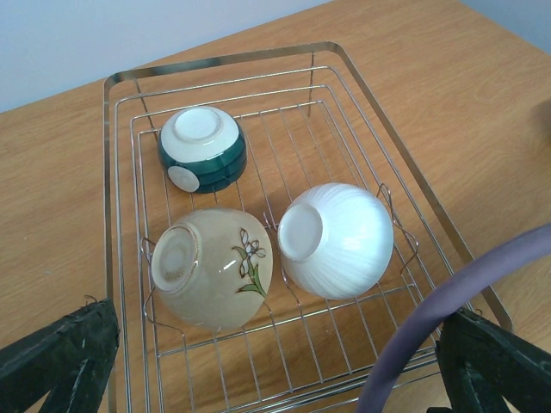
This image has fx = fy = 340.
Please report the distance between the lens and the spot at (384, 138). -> Approximately 51.2 centimetres.
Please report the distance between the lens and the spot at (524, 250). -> Approximately 8.1 centimetres.
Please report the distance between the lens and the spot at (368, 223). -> Approximately 29.8 centimetres.
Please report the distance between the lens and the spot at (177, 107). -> Approximately 53.7 centimetres.
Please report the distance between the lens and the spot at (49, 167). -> Approximately 46.9 centimetres.
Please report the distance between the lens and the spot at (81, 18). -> Approximately 48.5 centimetres.
